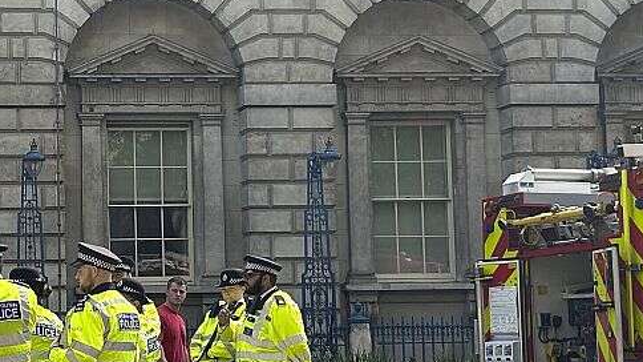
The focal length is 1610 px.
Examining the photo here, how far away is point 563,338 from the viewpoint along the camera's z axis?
15.6m

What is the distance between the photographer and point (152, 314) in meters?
12.8

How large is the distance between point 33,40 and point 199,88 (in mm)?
2728

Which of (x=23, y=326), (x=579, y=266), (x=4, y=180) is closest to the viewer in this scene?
(x=23, y=326)

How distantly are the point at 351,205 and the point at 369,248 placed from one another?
0.72 m

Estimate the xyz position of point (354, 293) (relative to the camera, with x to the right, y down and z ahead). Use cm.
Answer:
(50, 174, 2513)

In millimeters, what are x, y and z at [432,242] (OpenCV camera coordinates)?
(1758, 982, 25972)

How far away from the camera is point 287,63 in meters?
25.0

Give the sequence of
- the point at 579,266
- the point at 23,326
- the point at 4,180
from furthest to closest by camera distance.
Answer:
the point at 4,180
the point at 579,266
the point at 23,326

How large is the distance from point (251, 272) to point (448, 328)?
37.0ft

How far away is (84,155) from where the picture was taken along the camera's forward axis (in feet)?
80.5

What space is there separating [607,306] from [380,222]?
11.6m

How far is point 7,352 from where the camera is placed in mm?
9073

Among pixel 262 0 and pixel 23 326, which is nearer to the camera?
pixel 23 326

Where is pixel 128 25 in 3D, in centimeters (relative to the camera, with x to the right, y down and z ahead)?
(-302, -242, 2497)

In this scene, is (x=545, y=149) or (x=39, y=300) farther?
(x=545, y=149)

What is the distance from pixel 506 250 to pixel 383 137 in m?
9.97

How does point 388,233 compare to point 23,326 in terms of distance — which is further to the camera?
point 388,233

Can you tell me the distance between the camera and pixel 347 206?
25409 millimetres

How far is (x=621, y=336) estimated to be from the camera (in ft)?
46.1

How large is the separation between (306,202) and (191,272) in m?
2.08

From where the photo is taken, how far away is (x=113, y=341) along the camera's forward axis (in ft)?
32.9

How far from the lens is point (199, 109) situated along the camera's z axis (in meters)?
25.0
